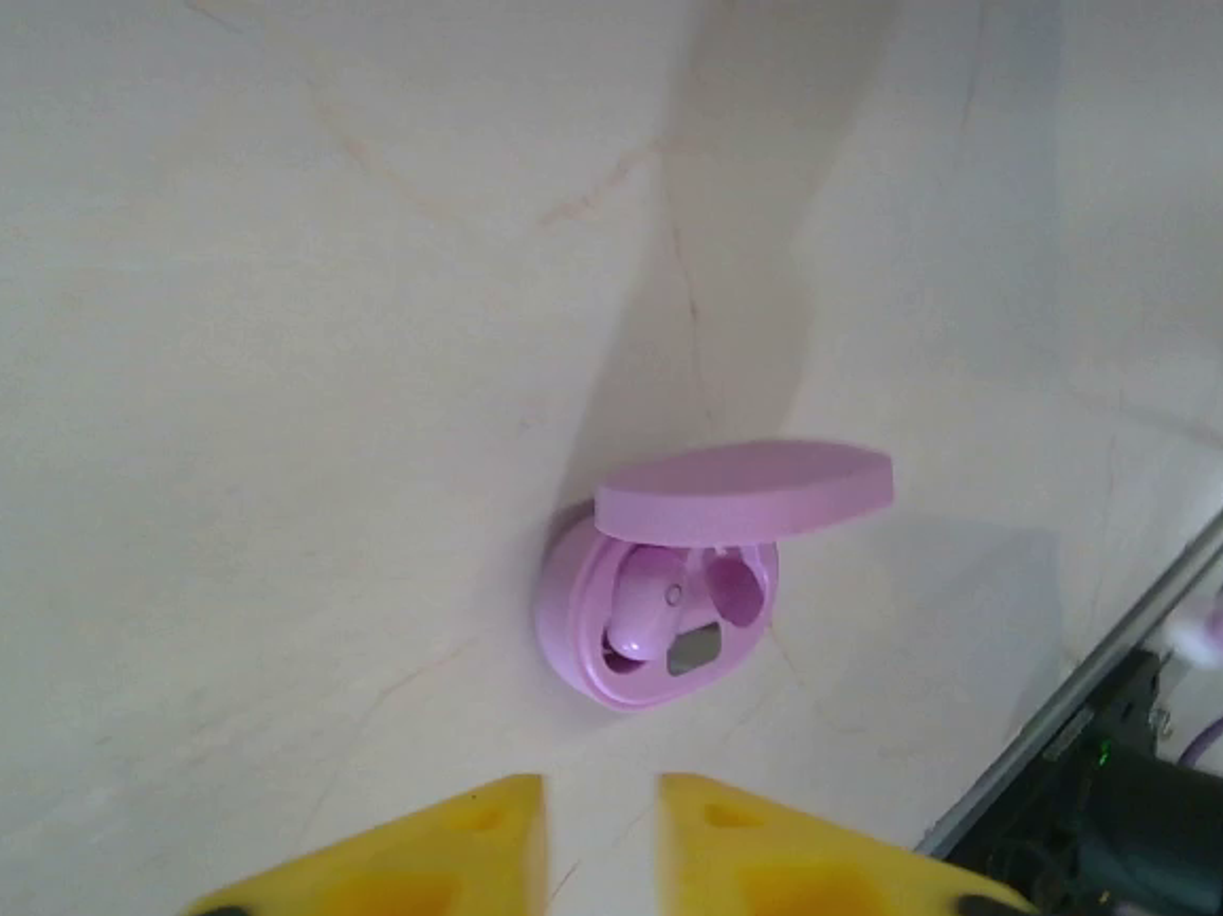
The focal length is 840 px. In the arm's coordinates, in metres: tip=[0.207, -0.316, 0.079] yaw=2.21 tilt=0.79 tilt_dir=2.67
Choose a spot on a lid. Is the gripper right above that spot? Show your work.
Lid: at (762, 491)
Where the gripper would land: (350, 682)
Error right in the image: about 0.044 m
Error up in the image: about 0.032 m
Image right, in the arm's axes = (cos(yaw), sin(yaw)) = (cos(2.21), sin(2.21)) = (-0.597, 0.803)
Image up, in the arm's axes = (-sin(yaw), cos(yaw)) = (-0.803, -0.597)
Move = error right * image right + error up * image up = 0.044 * (-0.597, 0.803) + 0.032 * (-0.803, -0.597) = (-0.052, 0.016) m
New position = tip + move = (0.207, -0.316) + (-0.052, 0.016) = (0.155, -0.300) m
Distance to move = sqrt((-0.052)^2 + 0.016^2) = 0.054 m
Lined up (within 0.02 m)? 0.054 >= 0.02, so no
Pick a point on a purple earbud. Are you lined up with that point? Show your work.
Purple earbud: at (650, 593)
Where the gripper would land: (350, 682)
Error right in the image: about 0.048 m
Error up in the image: about 0.011 m
Image right, in the arm's axes = (cos(yaw), sin(yaw)) = (cos(2.21), sin(2.21)) = (-0.597, 0.803)
Image up, in the arm's axes = (-sin(yaw), cos(yaw)) = (-0.803, -0.597)
Move = error right * image right + error up * image up = 0.048 * (-0.597, 0.803) + 0.011 * (-0.803, -0.597) = (-0.037, 0.032) m
New position = tip + move = (0.207, -0.316) + (-0.037, 0.032) = (0.170, -0.284) m
Distance to move = sqrt((-0.037)^2 + 0.032^2) = 0.049 m
Lined up (within 0.02 m)? 0.049 >= 0.02, so no
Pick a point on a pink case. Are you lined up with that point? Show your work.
Pink case: at (720, 506)
Where the gripper would land: (350, 682)
Error right in the image: about 0.038 m
Error up in the image: about 0.030 m
Image right, in the arm's axes = (cos(yaw), sin(yaw)) = (cos(2.21), sin(2.21)) = (-0.597, 0.803)
Image up, in the arm's axes = (-sin(yaw), cos(yaw)) = (-0.803, -0.597)
Move = error right * image right + error up * image up = 0.038 * (-0.597, 0.803) + 0.030 * (-0.803, -0.597) = (-0.047, 0.013) m
New position = tip + move = (0.207, -0.316) + (-0.047, 0.013) = (0.160, -0.303) m
Distance to move = sqrt((-0.047)^2 + 0.013^2) = 0.049 m
Lined up (within 0.02 m)? 0.049 >= 0.02, so no
